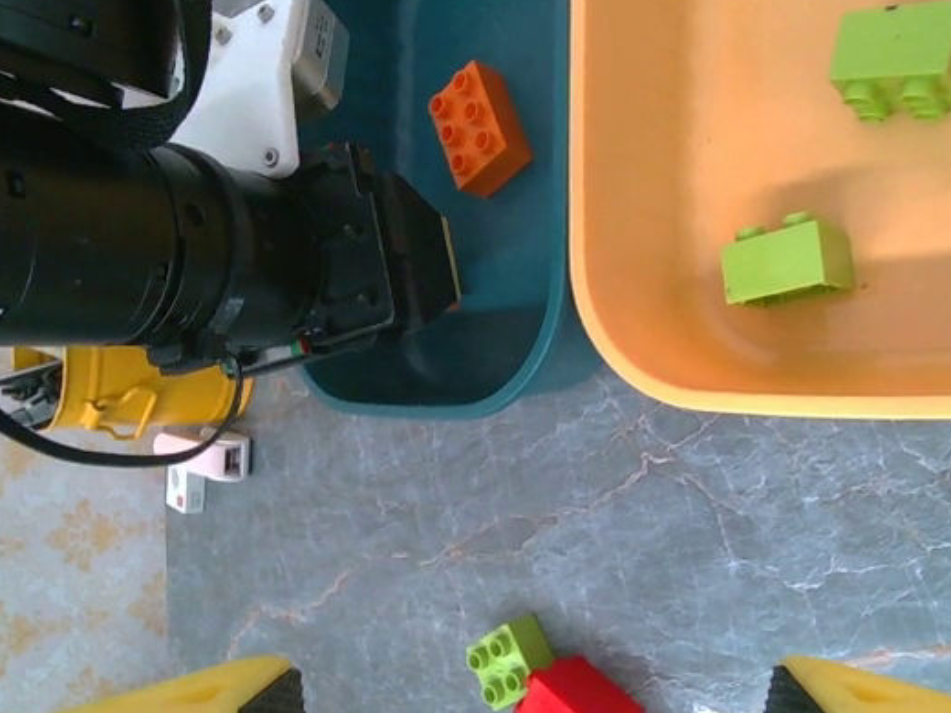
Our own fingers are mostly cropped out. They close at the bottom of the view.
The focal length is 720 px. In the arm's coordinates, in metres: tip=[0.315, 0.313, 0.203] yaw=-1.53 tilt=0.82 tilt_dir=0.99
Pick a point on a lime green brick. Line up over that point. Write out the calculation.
Lime green brick: pixel (908, 59)
Spot straight below the gripper: (903, 521)
Error right in the image ≈ 0.010 m
Error up in the image ≈ 0.134 m
Image right, in the arm's axes = (cos(yaw), sin(yaw)) = (cos(-1.53), sin(-1.53)) = (0.041, -0.999)
Image up, in the arm's axes = (-sin(yaw), cos(yaw)) = (0.999, 0.041)
Move = error right * image right + error up * image up = 0.010 * (0.041, -0.999) + 0.134 * (0.999, 0.041) = (0.134, -0.004) m
New position = tip + move = (0.315, 0.313) + (0.134, -0.004) = (0.449, 0.309) m
Distance to move = sqrt(0.134^2 + (-0.004)^2) = 0.134 m
Lined up to begin with (within 0.02 m)? 0.134 >= 0.02, so no
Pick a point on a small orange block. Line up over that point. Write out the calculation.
Small orange block: pixel (480, 132)
Spot straight below the gripper: (903, 521)
Error right in the image ≈ -0.160 m
Error up in the image ≈ 0.158 m
Image right, in the arm's axes = (cos(yaw), sin(yaw)) = (cos(-1.53), sin(-1.53)) = (0.041, -0.999)
Image up, in the arm's axes = (-sin(yaw), cos(yaw)) = (0.999, 0.041)
Move = error right * image right + error up * image up = -0.160 * (0.041, -0.999) + 0.158 * (0.999, 0.041) = (0.151, 0.166) m
New position = tip + move = (0.315, 0.313) + (0.151, 0.166) = (0.466, 0.479) m
Distance to move = sqrt(0.151^2 + 0.166^2) = 0.224 m
Lined up to begin with (within 0.02 m)? 0.224 >= 0.02, so no
